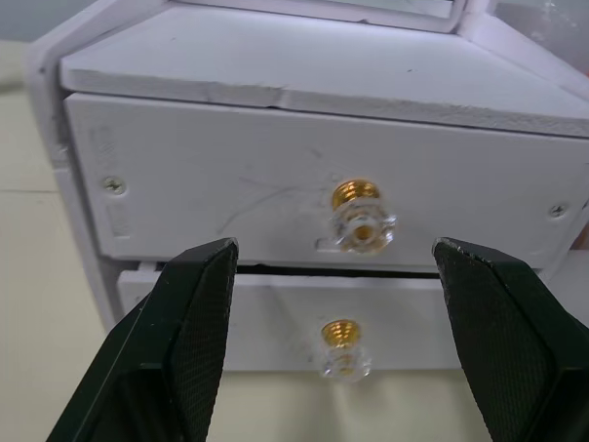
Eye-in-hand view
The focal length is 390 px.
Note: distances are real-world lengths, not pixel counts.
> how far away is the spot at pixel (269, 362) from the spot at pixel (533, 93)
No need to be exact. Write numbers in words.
Thirteen centimetres.
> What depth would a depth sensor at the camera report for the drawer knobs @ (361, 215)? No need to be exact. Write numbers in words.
Ten centimetres.
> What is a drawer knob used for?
It is gripped to pull a drawer open or push it closed.
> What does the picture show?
Two black gripper fingers are in front of a small white unit with two drawers, each with a clear and gold knob.
